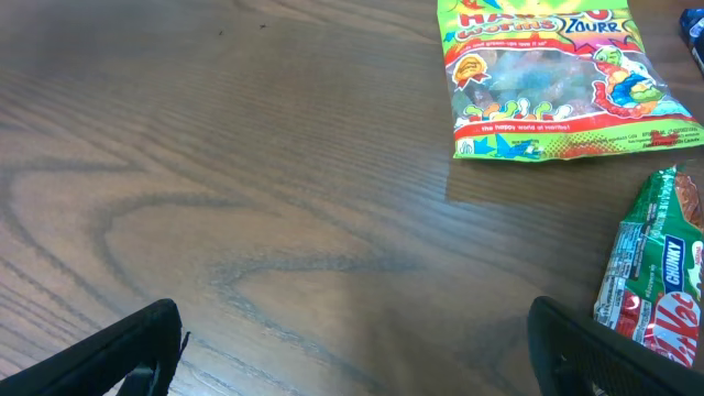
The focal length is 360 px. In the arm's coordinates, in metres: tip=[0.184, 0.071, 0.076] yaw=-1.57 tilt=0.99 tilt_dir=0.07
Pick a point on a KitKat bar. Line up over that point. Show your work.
KitKat bar: pixel (646, 306)
Going straight down, the gripper lands at: (366, 367)
Error right in the image ≈ 0.124 m
Error up in the image ≈ 0.021 m
Image right, in the arm's axes = (cos(yaw), sin(yaw)) = (cos(-1.57), sin(-1.57)) = (0.001, -1.000)
Image up, in the arm's axes = (-sin(yaw), cos(yaw)) = (1.000, 0.001)
Move = error right * image right + error up * image up = 0.124 * (0.001, -1.000) + 0.021 * (1.000, 0.001) = (0.021, -0.124) m
Goal = tip + move = (0.184, 0.071) + (0.021, -0.124) = (0.205, -0.053) m
Distance to move = sqrt(0.021^2 + (-0.124)^2) = 0.126 m
Lined up already (within 0.02 m)? 0.126 >= 0.02, so no
